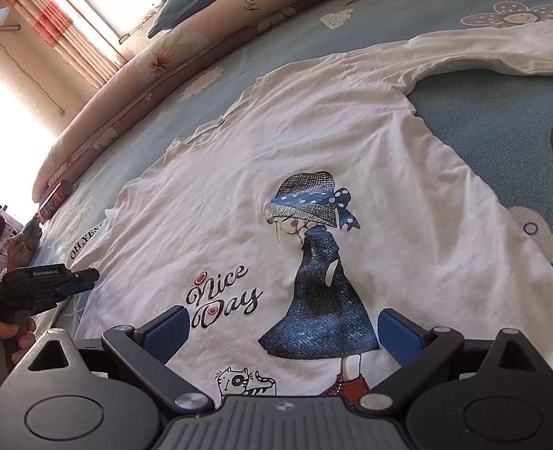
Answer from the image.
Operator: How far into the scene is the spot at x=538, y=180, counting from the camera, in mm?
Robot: ~139 mm
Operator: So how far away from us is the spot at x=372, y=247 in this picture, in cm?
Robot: ~18.4 cm
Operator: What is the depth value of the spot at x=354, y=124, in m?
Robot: ~0.258 m
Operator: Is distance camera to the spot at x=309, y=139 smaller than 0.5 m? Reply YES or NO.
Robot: YES
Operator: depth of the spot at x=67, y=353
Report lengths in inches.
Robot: ~2.6 in
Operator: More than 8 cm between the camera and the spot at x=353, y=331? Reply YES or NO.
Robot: YES
